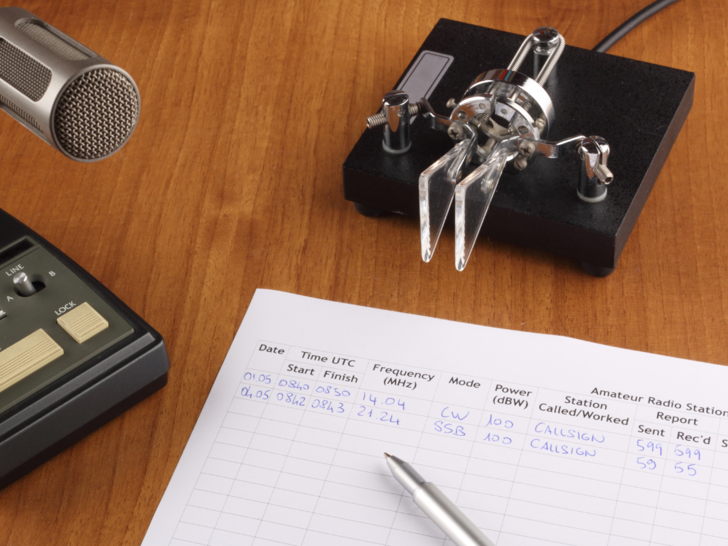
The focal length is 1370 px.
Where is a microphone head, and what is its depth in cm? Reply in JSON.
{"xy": [45, 79], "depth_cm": 46.6}
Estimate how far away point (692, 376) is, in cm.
57.5
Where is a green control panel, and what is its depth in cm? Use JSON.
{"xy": [3, 331], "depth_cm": 57.3}
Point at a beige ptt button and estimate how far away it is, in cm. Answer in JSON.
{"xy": [8, 367], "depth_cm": 55.9}
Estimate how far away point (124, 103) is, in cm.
47.7
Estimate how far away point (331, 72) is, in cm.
73.9
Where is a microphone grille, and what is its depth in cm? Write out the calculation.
Location: (96, 114)
Edges: (69, 154), (124, 74)
Apparent size = √((124 - 69)² + (154 - 74)²) = 97 px
True size ≈ 3.4 cm
Distance = focal length · true size / apparent size = 1370 · 3.4 / 97 = 48.0 cm
